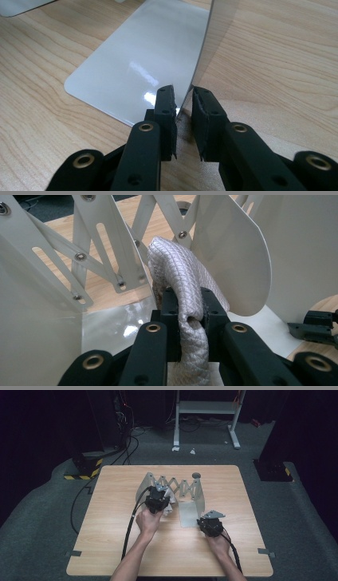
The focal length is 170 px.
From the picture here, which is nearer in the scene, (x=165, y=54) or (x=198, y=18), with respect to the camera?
(x=165, y=54)

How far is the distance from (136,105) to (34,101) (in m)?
0.070

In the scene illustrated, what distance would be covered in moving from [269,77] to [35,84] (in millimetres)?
173

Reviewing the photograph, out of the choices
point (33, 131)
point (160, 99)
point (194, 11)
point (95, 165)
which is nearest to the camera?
point (95, 165)

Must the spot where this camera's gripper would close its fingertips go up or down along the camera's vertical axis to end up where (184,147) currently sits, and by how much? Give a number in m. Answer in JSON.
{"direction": "down", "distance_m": 0.025}

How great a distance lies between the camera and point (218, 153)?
7.5 centimetres

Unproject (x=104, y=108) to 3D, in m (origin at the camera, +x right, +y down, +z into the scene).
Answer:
(-0.043, 0.009, 0.115)

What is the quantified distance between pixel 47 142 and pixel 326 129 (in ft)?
0.575

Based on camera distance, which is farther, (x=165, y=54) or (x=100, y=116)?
(x=165, y=54)

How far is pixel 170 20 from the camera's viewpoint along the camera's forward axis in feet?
0.537

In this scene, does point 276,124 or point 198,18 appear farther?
point 198,18

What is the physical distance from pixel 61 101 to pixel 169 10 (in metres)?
0.128

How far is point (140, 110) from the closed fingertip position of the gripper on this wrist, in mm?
28

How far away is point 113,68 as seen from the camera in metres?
0.133

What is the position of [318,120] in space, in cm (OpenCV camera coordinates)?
(10.0, 1.7, 11.4)

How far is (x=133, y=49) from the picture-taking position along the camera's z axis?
0.143 m

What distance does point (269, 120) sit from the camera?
0.373ft

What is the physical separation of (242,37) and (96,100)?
0.132 meters

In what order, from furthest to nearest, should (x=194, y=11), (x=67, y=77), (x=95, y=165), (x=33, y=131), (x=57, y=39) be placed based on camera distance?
(x=194, y=11), (x=57, y=39), (x=67, y=77), (x=33, y=131), (x=95, y=165)

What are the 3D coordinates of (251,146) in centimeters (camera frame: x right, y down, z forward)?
(2.7, 1.7, 5.6)

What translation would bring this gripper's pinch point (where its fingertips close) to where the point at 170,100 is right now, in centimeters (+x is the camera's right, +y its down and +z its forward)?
(-0.8, -0.4, -2.9)

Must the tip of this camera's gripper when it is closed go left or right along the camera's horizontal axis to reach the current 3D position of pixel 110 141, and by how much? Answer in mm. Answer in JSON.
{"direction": "left", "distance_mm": 44}

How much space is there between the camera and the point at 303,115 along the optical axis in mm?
116

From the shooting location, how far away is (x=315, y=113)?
0.117 metres

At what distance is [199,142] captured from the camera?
8.4 centimetres

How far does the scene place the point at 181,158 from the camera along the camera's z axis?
100mm

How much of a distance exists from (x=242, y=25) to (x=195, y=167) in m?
0.137
